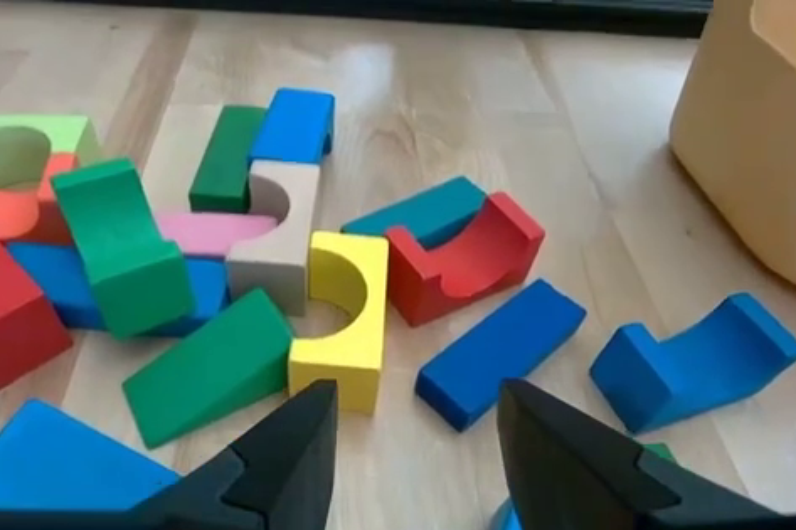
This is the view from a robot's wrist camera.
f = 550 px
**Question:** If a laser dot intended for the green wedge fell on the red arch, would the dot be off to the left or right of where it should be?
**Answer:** right

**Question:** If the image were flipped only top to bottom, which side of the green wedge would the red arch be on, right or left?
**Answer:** right

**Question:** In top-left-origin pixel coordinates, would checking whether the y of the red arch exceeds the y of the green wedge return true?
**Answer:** no

